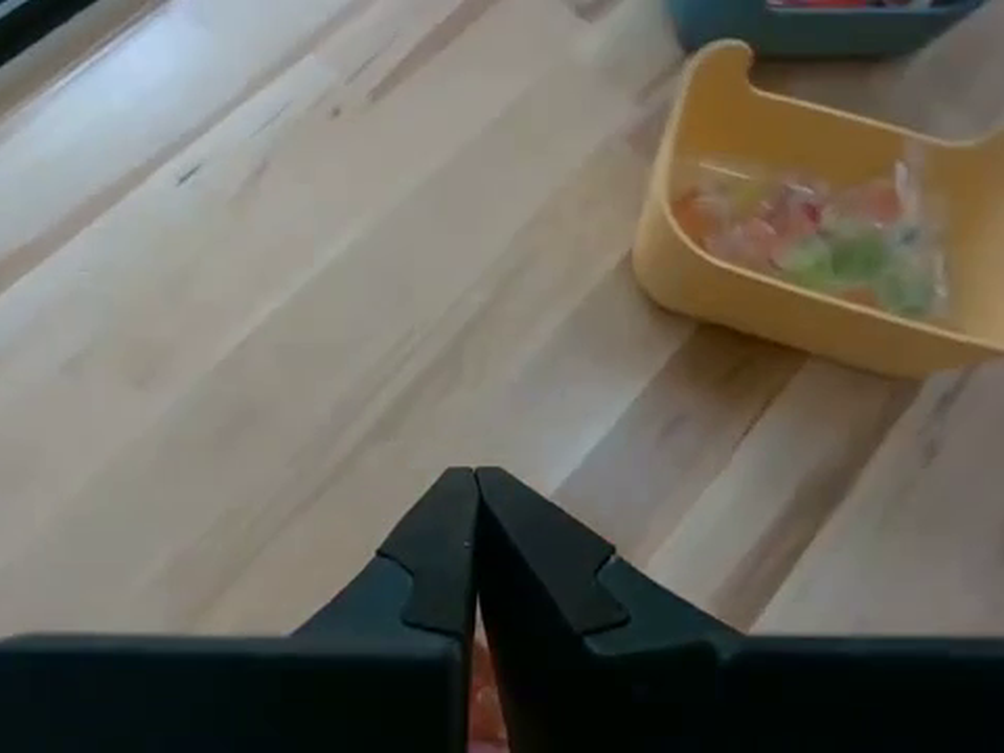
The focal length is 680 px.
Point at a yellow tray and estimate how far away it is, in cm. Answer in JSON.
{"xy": [1002, 178], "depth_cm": 27.3}
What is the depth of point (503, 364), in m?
0.283
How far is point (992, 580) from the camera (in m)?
0.265
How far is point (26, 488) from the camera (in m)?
0.259
